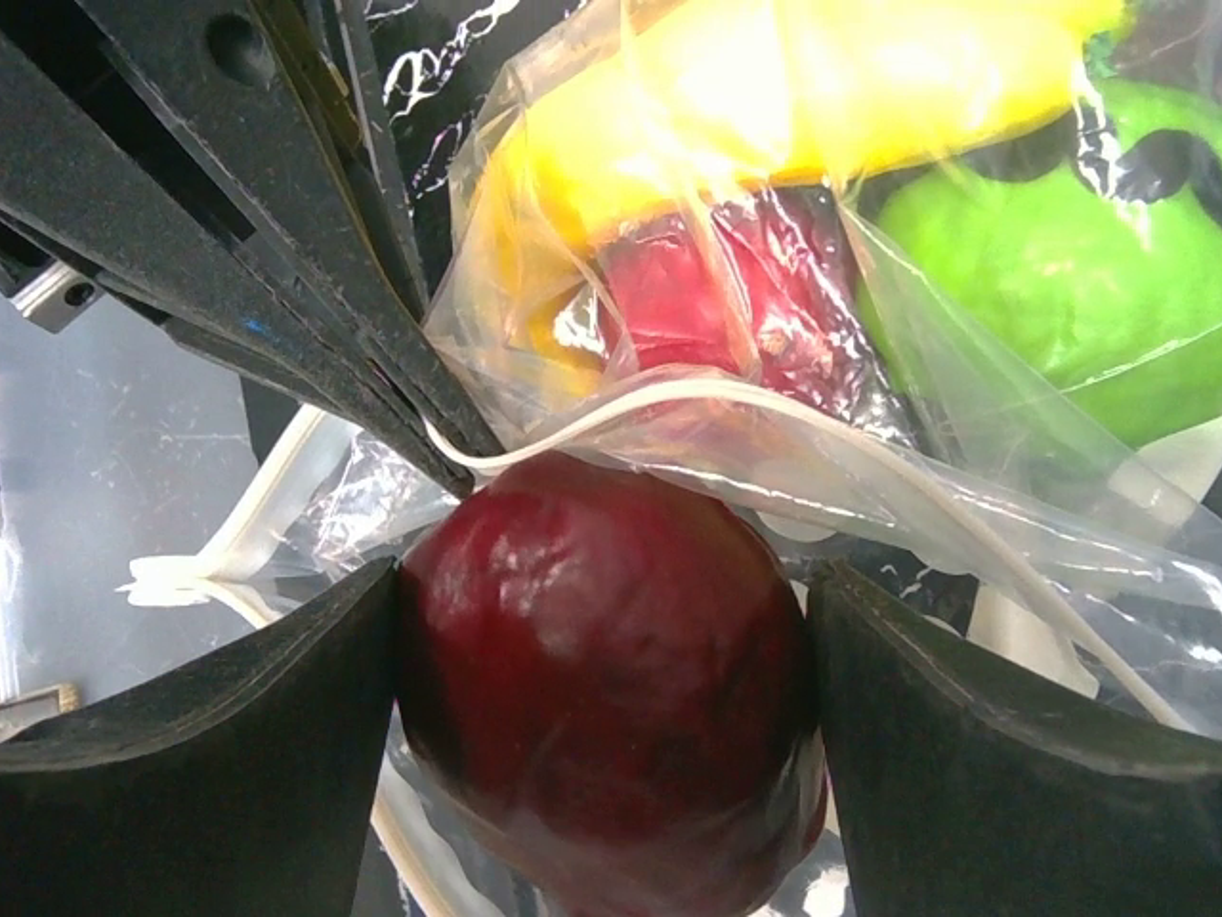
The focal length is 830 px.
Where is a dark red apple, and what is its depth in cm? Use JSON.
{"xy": [608, 696], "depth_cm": 11.4}
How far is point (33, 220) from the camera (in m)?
0.111
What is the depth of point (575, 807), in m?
0.117
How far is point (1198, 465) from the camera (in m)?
0.154
